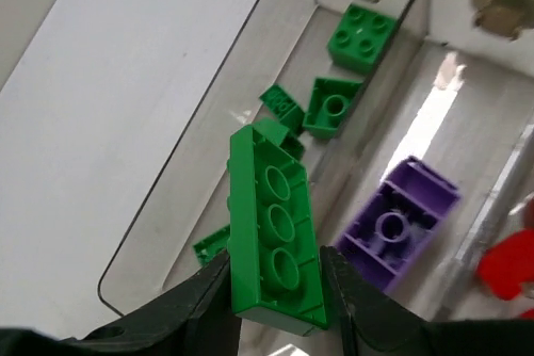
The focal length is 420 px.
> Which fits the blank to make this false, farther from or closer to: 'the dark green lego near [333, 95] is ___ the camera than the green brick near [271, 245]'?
Closer to
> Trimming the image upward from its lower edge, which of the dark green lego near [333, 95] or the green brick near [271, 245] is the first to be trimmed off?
The green brick
